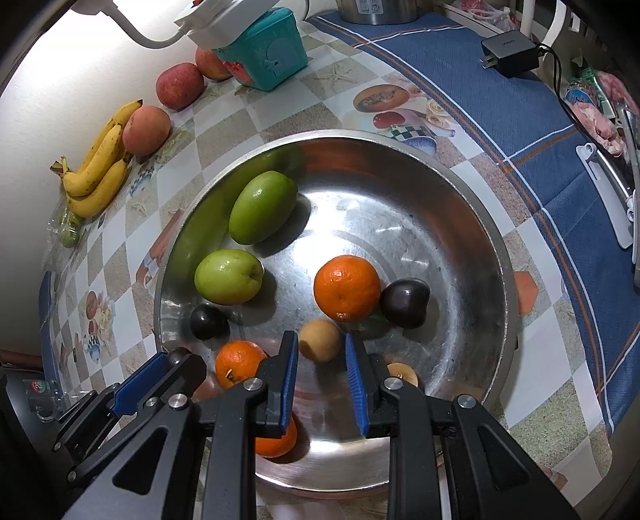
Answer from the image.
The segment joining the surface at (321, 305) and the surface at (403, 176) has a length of 0.093 m.
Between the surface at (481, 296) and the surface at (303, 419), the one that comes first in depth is the surface at (481, 296).
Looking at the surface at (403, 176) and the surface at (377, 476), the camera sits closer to the surface at (377, 476).
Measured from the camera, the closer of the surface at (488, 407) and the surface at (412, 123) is the surface at (488, 407).
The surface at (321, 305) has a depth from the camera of 0.132 m.
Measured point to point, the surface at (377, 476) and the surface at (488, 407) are 0.073 m apart.
